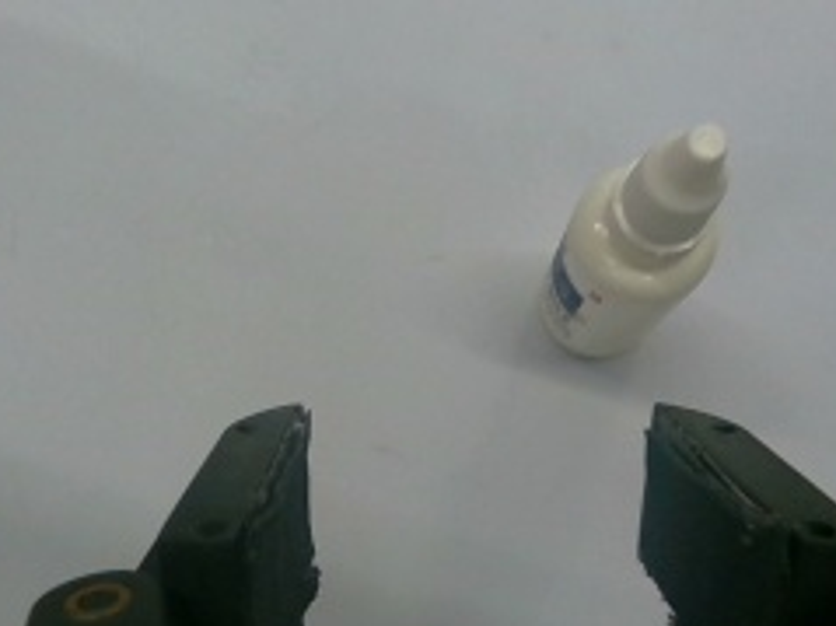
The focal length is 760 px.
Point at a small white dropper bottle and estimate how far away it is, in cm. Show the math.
Location: (631, 257)
Endpoints: (589, 187), (690, 288)
Size in pixels = sqrt((690 - 589)**2 + (288 - 187)**2) = 143 px
Real size ~ 2.9 cm
Depth = focal length * real size / size in pixels = 760 * 2.9 / 143 = 15.4 cm
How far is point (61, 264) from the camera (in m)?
0.21
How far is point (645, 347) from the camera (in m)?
0.21
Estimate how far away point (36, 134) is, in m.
0.22
